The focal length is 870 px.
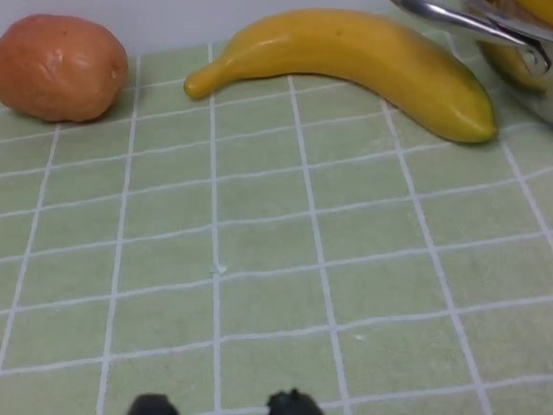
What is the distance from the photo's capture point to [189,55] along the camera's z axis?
490 millimetres

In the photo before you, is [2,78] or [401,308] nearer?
[401,308]

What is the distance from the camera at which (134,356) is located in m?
0.315

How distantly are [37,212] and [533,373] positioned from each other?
22.6 centimetres

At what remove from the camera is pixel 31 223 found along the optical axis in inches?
15.26

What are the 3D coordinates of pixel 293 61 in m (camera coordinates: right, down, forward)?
(0.008, -0.074, 0.447)

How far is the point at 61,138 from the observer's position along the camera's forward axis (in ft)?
1.452

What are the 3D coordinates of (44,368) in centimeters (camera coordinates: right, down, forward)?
(-8.6, 6.0, 31.5)

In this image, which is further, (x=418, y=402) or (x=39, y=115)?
(x=39, y=115)

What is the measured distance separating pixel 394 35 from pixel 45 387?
0.752 ft

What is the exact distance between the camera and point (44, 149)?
0.436 metres

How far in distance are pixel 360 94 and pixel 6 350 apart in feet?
0.693

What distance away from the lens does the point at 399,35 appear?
0.417 m

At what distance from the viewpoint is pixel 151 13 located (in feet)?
1.580

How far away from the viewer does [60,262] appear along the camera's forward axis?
0.362 metres

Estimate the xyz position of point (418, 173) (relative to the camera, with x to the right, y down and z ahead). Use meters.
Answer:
(0.061, -0.014, 0.379)

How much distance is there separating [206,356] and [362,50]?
0.181m

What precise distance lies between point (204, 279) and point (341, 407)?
85 millimetres

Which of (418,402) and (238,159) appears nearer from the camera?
(418,402)

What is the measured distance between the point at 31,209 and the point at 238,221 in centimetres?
10.1

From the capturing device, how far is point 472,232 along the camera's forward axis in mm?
345
